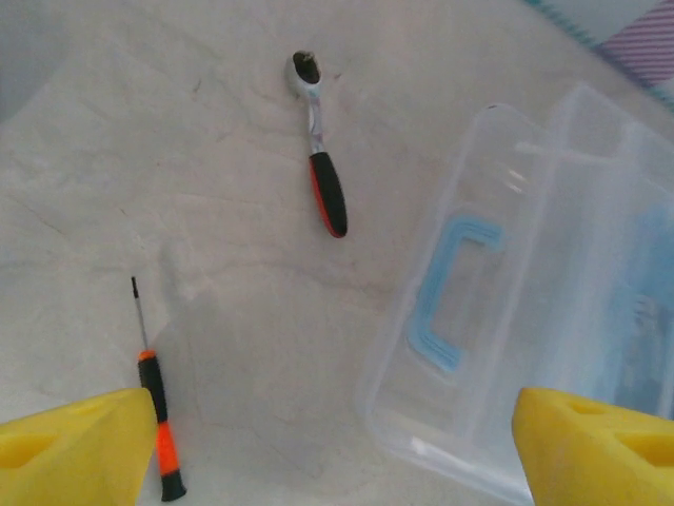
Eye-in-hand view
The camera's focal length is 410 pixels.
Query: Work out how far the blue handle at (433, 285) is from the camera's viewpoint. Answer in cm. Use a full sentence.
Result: From the look of it, the blue handle at (433, 285) is 34.6 cm from the camera.
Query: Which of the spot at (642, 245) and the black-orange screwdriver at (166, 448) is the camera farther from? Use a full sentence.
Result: Comparing the black-orange screwdriver at (166, 448) and the spot at (642, 245), the more distant object is the spot at (642, 245).
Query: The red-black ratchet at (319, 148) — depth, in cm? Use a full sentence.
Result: Looking through the camera, the red-black ratchet at (319, 148) is about 32.8 cm away.
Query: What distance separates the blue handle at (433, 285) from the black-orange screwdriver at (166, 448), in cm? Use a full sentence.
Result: Measured point to point, the blue handle at (433, 285) and the black-orange screwdriver at (166, 448) are 23.0 cm apart.
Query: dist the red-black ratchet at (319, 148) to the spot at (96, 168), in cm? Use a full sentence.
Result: In the real scene, the red-black ratchet at (319, 148) and the spot at (96, 168) are separated by 16.1 cm, point to point.
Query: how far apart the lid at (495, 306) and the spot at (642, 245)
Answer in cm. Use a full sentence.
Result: The distance of the lid at (495, 306) from the spot at (642, 245) is about 18.8 cm.
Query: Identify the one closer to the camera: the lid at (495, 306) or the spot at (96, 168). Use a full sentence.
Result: Between the lid at (495, 306) and the spot at (96, 168), the one closer to the camera is the spot at (96, 168).
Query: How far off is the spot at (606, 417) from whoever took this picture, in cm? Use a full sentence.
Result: From the lens, the spot at (606, 417) is about 7.4 cm away.
